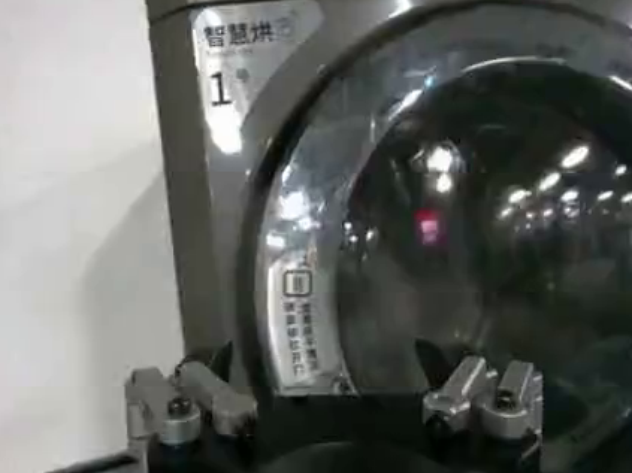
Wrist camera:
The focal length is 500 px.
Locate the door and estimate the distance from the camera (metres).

(501,257), 0.56 m

